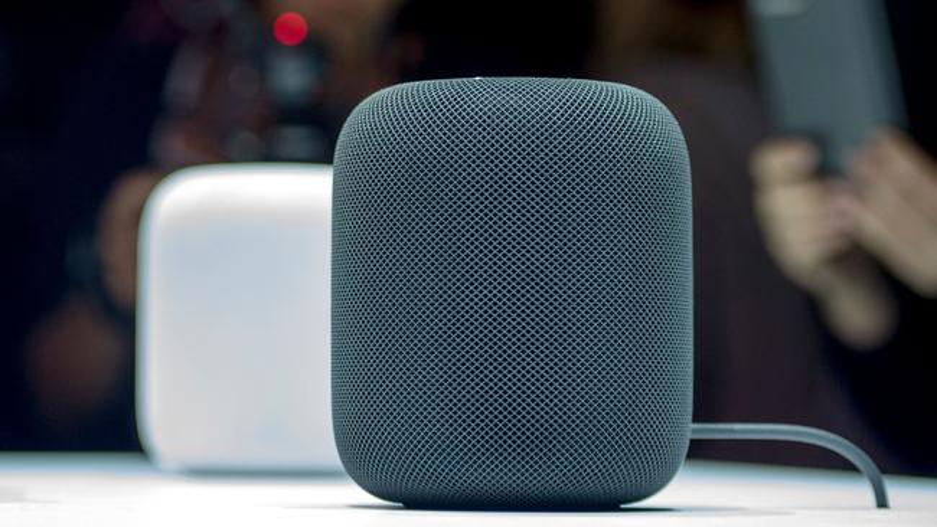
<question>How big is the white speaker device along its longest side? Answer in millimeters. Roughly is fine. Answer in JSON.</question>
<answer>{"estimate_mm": 168}</answer>
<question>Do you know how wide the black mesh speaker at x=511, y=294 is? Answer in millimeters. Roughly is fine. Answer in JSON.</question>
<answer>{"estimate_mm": 144}</answer>
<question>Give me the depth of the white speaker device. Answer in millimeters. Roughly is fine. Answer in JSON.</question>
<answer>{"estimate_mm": 1260}</answer>
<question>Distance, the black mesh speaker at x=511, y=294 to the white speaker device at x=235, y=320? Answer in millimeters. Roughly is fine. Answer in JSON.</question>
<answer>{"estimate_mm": 369}</answer>
